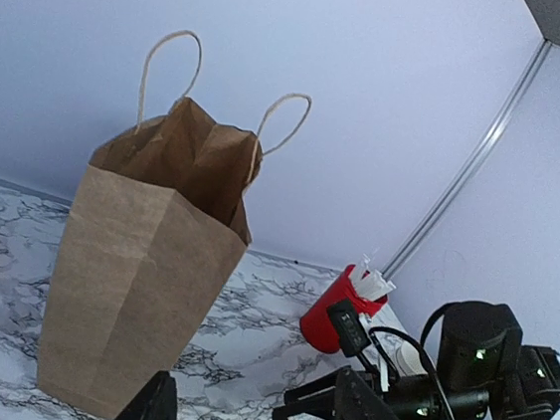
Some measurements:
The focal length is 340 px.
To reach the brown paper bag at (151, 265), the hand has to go left.
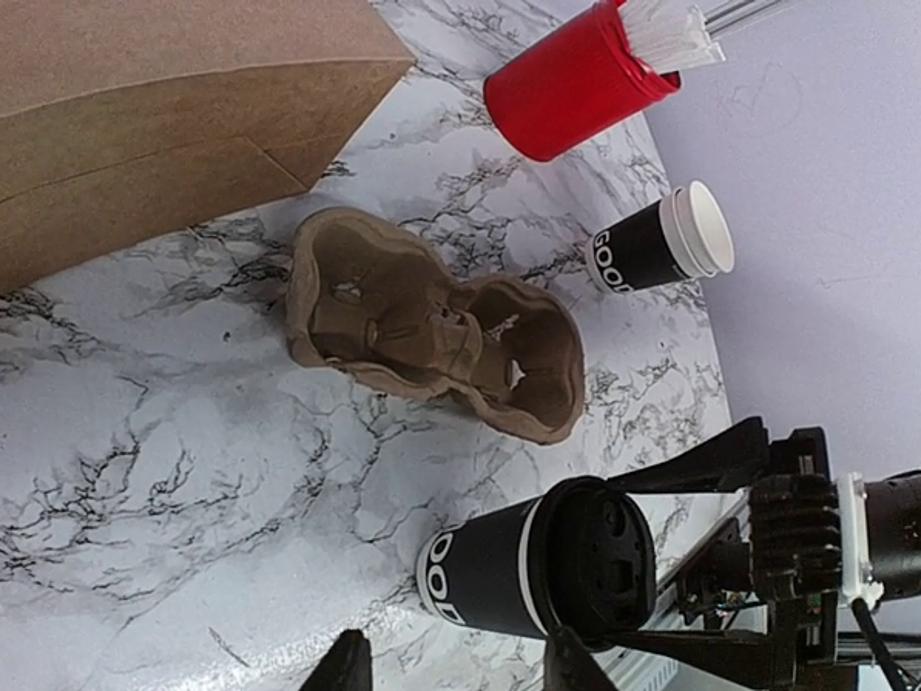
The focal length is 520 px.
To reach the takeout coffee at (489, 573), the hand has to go right.
